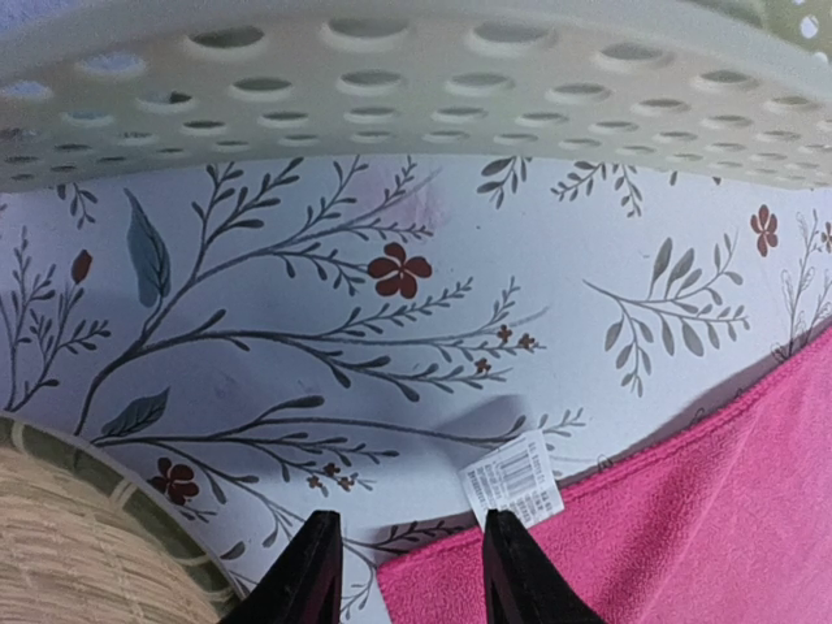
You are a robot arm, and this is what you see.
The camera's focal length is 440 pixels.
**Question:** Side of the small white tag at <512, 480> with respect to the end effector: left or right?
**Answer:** Right.

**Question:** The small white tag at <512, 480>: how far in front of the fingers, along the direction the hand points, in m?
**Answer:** 0.023 metres.

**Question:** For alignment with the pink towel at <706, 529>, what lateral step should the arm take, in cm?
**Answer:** Right by 11.0 centimetres.

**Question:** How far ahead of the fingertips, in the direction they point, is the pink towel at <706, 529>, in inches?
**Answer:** 0.6 inches.

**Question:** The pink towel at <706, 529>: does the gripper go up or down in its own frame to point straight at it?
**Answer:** Down.

